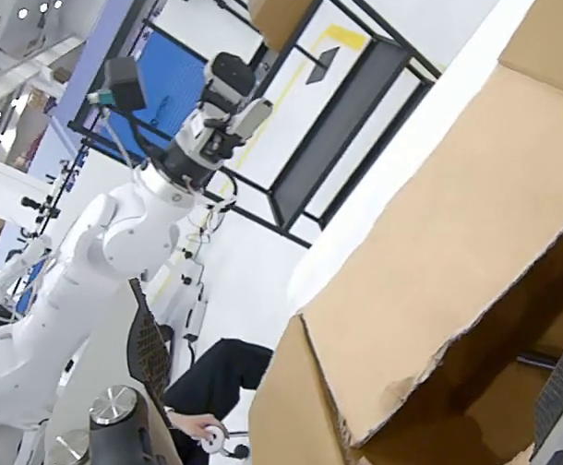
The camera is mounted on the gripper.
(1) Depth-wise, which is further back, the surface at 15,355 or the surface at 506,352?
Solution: The surface at 15,355.
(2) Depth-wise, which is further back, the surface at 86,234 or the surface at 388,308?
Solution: The surface at 86,234.
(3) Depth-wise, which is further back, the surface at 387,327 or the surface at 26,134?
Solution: The surface at 26,134.
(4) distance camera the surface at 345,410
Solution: Roughly 272 millimetres.
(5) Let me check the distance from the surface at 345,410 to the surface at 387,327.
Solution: approx 59 millimetres
